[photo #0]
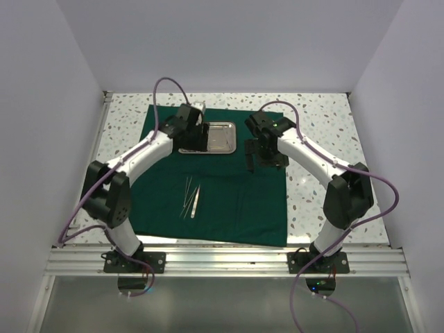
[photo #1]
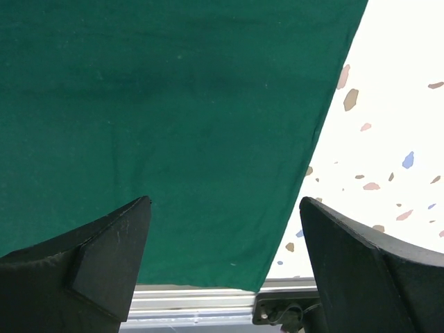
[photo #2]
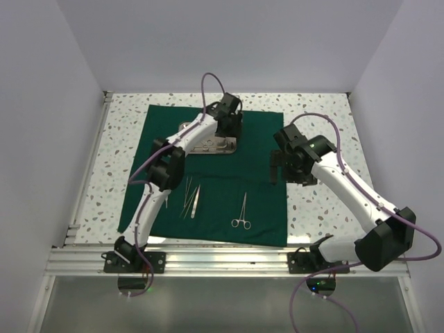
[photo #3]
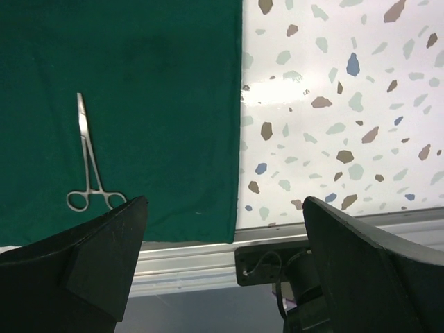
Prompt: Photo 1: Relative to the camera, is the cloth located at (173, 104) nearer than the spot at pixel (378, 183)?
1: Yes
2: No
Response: 1

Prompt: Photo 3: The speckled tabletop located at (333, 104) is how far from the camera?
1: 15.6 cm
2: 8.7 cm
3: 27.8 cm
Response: 3

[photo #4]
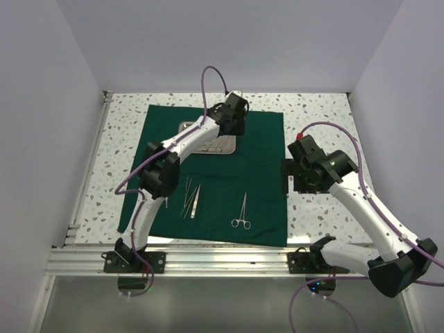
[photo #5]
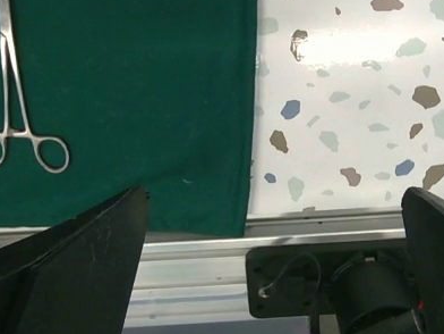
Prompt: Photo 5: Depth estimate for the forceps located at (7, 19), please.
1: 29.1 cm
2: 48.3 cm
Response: 1

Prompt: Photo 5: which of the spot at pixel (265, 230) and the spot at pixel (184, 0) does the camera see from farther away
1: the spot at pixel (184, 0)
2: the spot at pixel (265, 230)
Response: 2

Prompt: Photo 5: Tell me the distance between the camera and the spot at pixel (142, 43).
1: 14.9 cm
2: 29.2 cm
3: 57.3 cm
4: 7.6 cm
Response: 2

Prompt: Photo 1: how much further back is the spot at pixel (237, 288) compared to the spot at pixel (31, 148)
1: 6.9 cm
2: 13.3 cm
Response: 2

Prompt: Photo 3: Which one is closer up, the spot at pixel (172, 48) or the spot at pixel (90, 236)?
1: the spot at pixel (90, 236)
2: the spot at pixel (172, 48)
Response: 1

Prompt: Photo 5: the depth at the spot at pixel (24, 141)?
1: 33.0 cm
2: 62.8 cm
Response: 1

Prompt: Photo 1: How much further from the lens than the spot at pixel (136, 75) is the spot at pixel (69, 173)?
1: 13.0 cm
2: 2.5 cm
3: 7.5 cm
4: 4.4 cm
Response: 4

